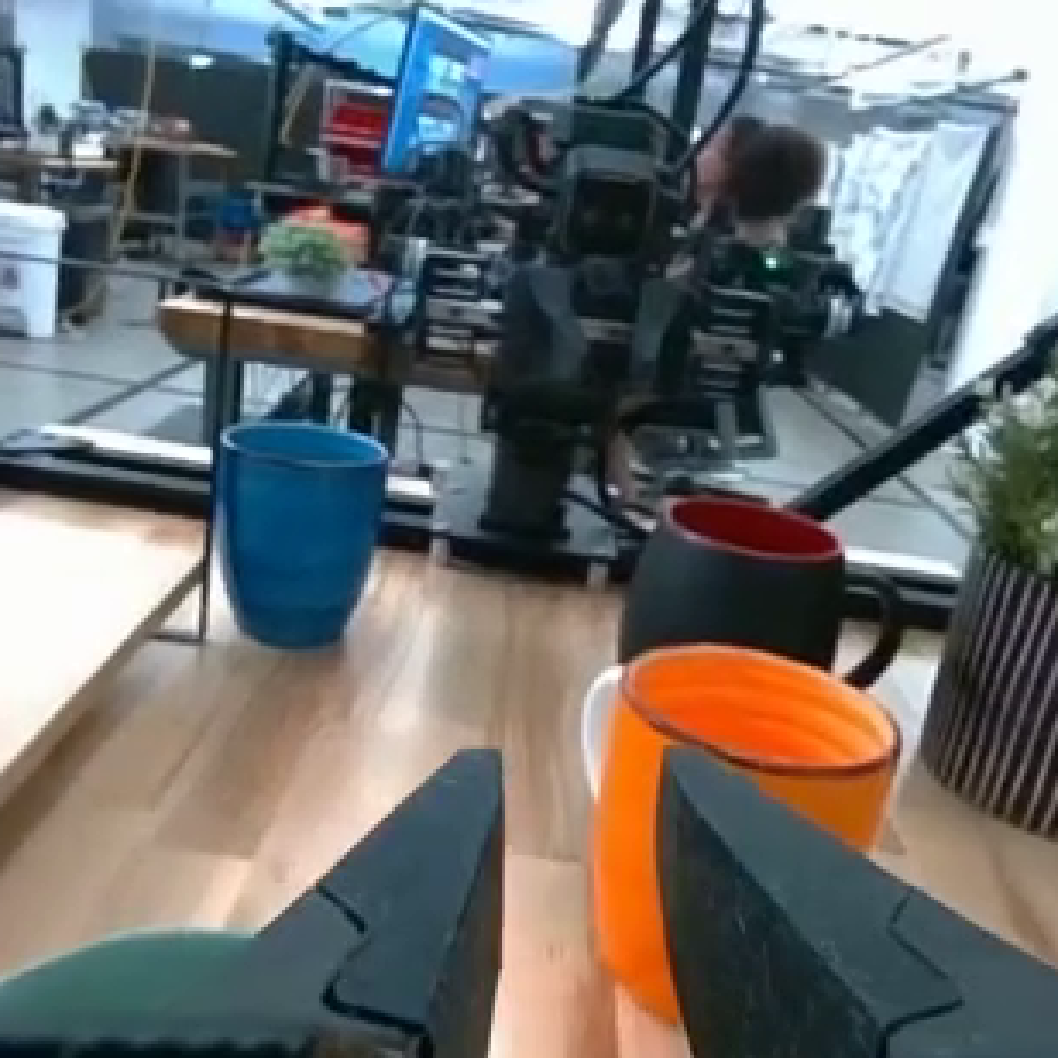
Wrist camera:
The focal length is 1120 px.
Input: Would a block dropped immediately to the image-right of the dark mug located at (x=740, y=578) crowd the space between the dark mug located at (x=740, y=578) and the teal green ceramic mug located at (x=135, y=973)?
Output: no
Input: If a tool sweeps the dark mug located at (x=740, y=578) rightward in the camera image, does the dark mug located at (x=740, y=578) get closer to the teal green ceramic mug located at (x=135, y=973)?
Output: no
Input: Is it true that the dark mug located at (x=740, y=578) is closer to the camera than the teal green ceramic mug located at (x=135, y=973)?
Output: no
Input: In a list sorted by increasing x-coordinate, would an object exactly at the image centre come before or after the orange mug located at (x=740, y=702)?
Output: before
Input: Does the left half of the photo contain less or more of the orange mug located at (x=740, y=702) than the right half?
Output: less
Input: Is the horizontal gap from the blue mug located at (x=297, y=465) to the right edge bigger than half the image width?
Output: yes
